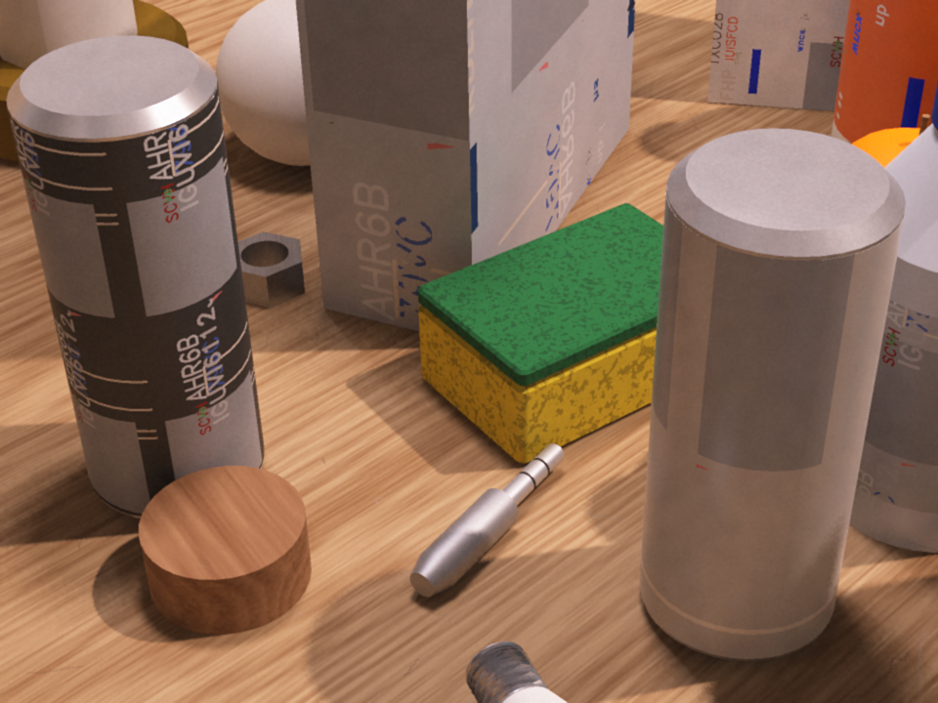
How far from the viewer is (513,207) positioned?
0.523 meters

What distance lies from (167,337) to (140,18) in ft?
0.938

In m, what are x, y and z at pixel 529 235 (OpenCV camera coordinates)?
(0.021, -0.041, 0.546)

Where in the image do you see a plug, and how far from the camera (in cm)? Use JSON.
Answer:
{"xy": [479, 527], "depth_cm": 43.0}

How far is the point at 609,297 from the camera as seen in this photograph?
0.476 meters

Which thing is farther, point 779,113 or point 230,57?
point 779,113

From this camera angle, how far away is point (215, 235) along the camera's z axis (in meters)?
0.404

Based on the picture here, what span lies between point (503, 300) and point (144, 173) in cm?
13.6

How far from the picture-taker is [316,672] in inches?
15.92

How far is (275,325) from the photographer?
530 millimetres

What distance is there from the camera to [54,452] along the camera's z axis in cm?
47.8

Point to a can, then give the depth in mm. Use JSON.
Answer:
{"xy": [140, 260], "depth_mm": 393}

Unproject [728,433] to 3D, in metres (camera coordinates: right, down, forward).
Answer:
(0.060, 0.019, 0.356)

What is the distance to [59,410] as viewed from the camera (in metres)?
0.495

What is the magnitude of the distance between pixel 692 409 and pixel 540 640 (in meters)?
0.089

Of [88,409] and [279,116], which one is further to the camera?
[279,116]

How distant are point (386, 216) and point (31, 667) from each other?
0.182 metres

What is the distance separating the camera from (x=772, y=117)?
2.113 feet

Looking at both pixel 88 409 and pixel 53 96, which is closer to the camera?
pixel 53 96
